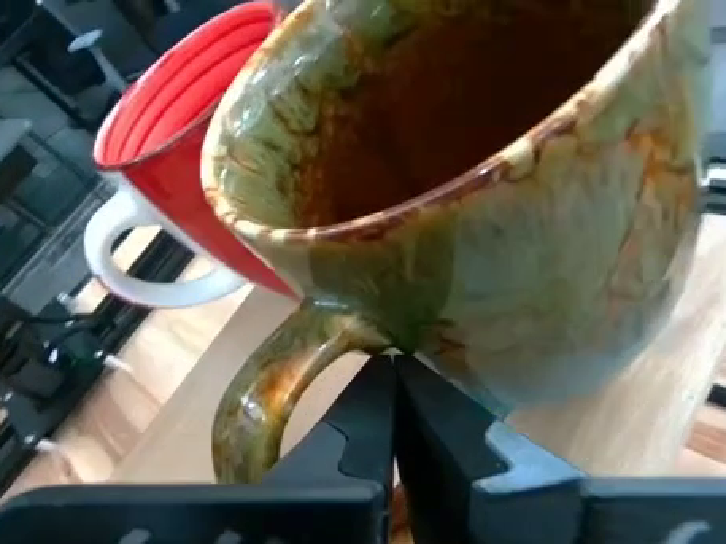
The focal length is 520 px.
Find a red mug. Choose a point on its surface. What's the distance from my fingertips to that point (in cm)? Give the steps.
Where the fingertips would meet: at (398, 374), depth ≈ 10.9 cm
Red mug: at (153, 129), depth ≈ 21.0 cm
Ahead = object depth − fingertip depth = 21.0 − 10.9 = 10.1 cm
Right of the fingertips ≈ -9.1 cm
Down from the fingertips ≈ -8.3 cm
Distance = √(ahead² + right² + down²) = √(10.1² + (-9.1)² + (-8.3)²) = 15.9 cm
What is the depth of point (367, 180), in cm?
15.5
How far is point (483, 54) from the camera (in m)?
0.144
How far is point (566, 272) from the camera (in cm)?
8.7
